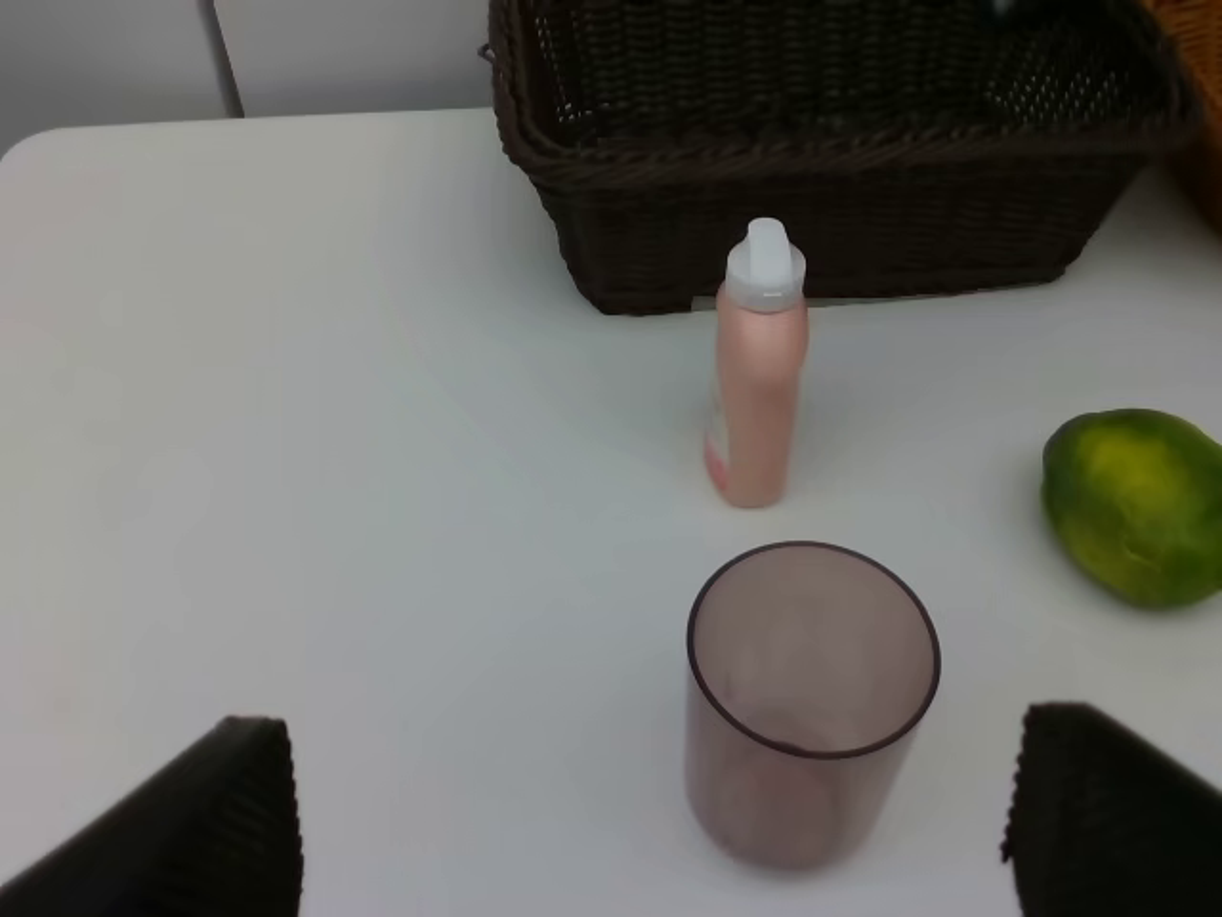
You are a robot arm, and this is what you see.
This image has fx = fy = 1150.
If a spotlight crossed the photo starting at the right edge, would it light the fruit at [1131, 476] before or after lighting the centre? Before
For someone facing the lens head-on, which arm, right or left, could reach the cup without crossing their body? Left
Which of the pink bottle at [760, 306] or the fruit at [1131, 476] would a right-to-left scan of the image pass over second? The pink bottle
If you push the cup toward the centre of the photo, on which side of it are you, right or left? Right
